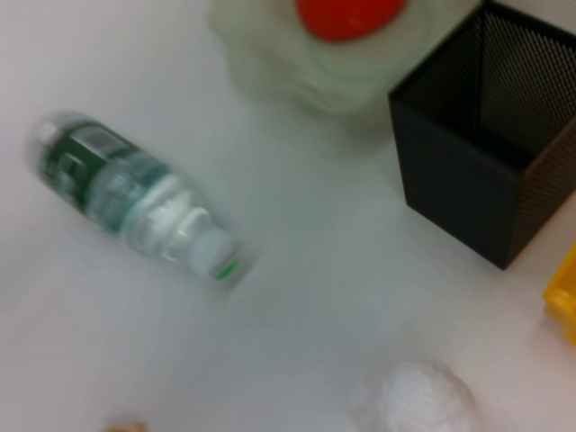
the bottle seen at column 135, row 202 span across (cm) ... 5.7
real length of the bottle seen at column 135, row 202 (cm) ... 17.7
camera range to the bottle seen at column 135, row 202 (cm) ... 33.5
